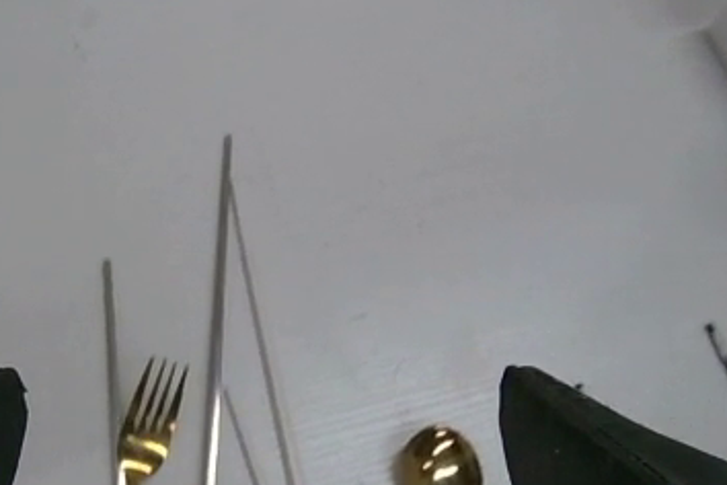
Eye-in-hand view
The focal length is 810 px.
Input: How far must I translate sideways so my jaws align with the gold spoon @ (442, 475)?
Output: Approximately 8.0 cm to the right.
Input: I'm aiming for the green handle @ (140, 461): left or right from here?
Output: Left for the green handle @ (140, 461).
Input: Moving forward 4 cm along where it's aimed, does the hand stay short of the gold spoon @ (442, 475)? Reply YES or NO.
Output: YES
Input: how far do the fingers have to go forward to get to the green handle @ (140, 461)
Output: Around 10.1 cm to go.
